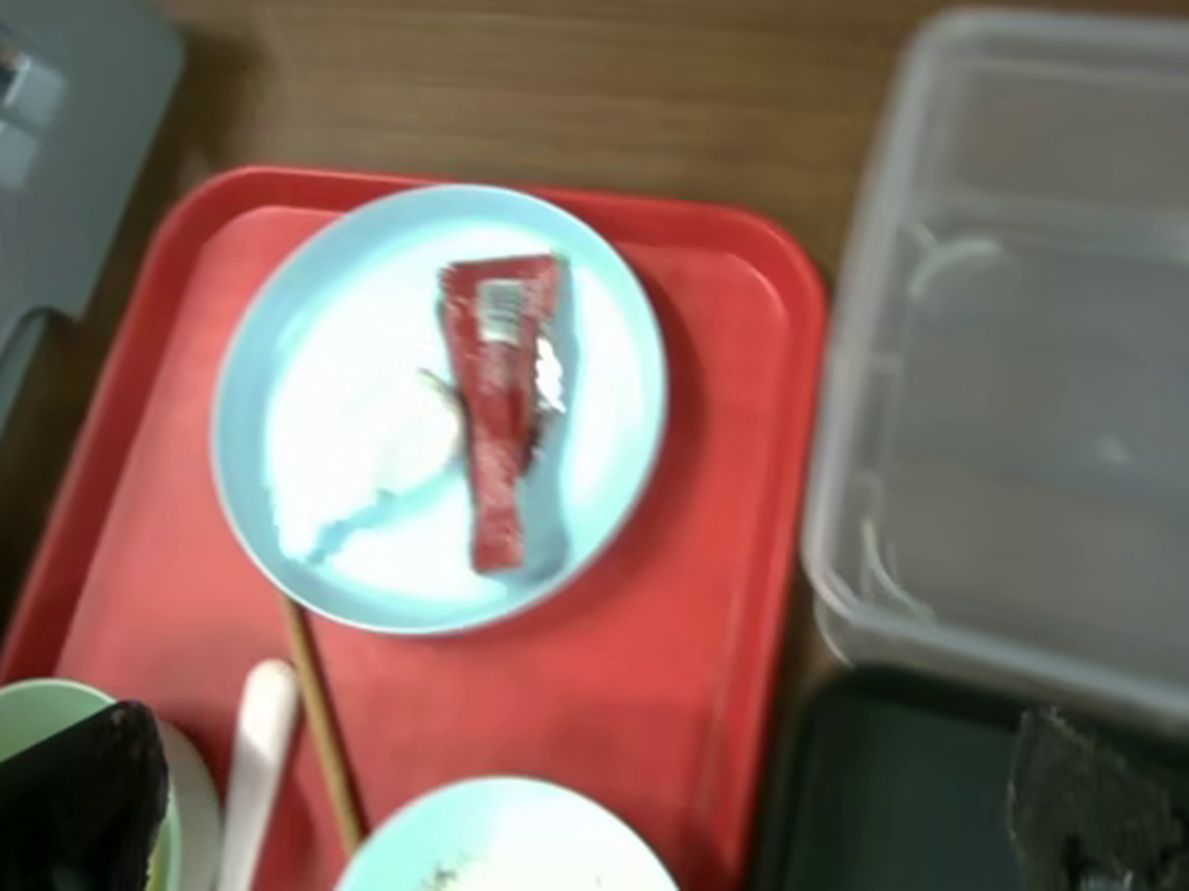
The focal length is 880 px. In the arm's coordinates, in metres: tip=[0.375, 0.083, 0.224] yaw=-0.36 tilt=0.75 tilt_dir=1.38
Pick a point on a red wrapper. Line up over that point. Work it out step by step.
Red wrapper: at (499, 291)
Spot straight below the gripper: (684, 721)
Offset right in the picture ≈ -0.072 m
Offset up in the picture ≈ 0.168 m
Picture right, in the arm's axes = (cos(yaw), sin(yaw)) = (cos(-0.36), sin(-0.36)) = (0.936, -0.352)
Picture up, in the arm's axes = (-sin(yaw), cos(yaw)) = (0.352, 0.936)
Move = offset right · picture right + offset up · picture up = -0.072 · (0.936, -0.352) + 0.168 · (0.352, 0.936) = (-0.008, 0.183) m
New position = tip + move = (0.375, 0.083) + (-0.008, 0.183) = (0.367, 0.266) m
Distance to move = √((-0.008)² + 0.183²) = 0.183 m
Already lined up (within 0.02 m)? 0.183 ≥ 0.02, so no
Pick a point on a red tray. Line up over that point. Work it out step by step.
Red tray: at (597, 697)
Spot straight below the gripper: (684, 721)
Offset right in the picture ≈ -0.032 m
Offset up in the picture ≈ 0.008 m
Picture right, in the arm's axes = (cos(yaw), sin(yaw)) = (cos(-0.36), sin(-0.36)) = (0.936, -0.352)
Picture up, in the arm's axes = (-sin(yaw), cos(yaw)) = (0.352, 0.936)
Move = offset right · picture right + offset up · picture up = -0.032 · (0.936, -0.352) + 0.008 · (0.352, 0.936) = (-0.027, 0.019) m
New position = tip + move = (0.375, 0.083) + (-0.027, 0.019) = (0.348, 0.102) m
Distance to move = √((-0.027)² + 0.019²) = 0.033 m
Already lined up (within 0.02 m)? 0.033 ≥ 0.02, so no
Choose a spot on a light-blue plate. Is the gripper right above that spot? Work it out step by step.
Light-blue plate: at (337, 334)
Spot straight below the gripper: (684, 721)
Offset right in the picture ≈ -0.146 m
Offset up in the picture ≈ 0.158 m
Picture right, in the arm's axes = (cos(yaw), sin(yaw)) = (cos(-0.36), sin(-0.36)) = (0.936, -0.352)
Picture up, in the arm's axes = (-sin(yaw), cos(yaw)) = (0.352, 0.936)
Move = offset right · picture right + offset up · picture up = -0.146 · (0.936, -0.352) + 0.158 · (0.352, 0.936) = (-0.081, 0.199) m
New position = tip + move = (0.375, 0.083) + (-0.081, 0.199) = (0.294, 0.282) m
Distance to move = √((-0.081)² + 0.199²) = 0.215 m
Lined up (within 0.02 m)? 0.215 ≥ 0.02, so no
